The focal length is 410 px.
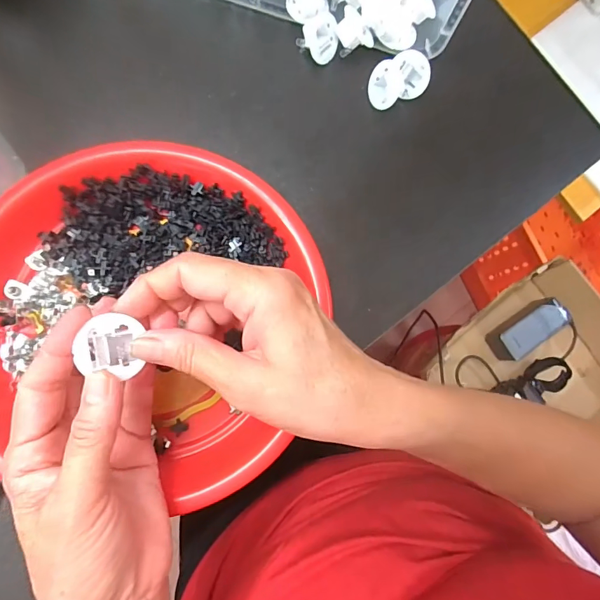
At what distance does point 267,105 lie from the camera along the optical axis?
323mm

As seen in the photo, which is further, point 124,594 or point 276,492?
point 276,492

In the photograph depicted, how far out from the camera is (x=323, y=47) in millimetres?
320

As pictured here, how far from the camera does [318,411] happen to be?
0.180 meters

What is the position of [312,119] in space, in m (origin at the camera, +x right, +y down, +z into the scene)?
(0.010, -0.143, 0.324)

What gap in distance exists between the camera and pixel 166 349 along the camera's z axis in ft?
0.639

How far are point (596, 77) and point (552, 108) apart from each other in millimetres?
429

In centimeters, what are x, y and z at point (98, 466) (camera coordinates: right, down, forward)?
(-9.0, 7.4, 18.2)

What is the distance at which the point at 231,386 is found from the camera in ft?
0.601

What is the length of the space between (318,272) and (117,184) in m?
0.148

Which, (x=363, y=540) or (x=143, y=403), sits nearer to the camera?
(x=143, y=403)

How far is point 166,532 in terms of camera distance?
8.36 inches

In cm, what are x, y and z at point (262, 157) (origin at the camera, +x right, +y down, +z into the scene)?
(-2.9, -10.8, 31.1)

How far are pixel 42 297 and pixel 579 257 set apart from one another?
1.382 meters

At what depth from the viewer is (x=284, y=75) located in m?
0.328

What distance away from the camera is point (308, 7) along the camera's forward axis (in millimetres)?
317

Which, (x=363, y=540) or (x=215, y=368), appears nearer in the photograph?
(x=215, y=368)

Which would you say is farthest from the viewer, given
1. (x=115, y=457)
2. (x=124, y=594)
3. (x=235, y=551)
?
(x=235, y=551)

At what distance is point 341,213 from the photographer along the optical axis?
0.309 m

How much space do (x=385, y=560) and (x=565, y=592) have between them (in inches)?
3.96

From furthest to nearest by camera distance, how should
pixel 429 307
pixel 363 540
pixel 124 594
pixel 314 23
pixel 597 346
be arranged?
pixel 429 307, pixel 597 346, pixel 314 23, pixel 363 540, pixel 124 594

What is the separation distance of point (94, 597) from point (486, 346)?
27.71 inches

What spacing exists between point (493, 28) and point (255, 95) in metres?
0.218
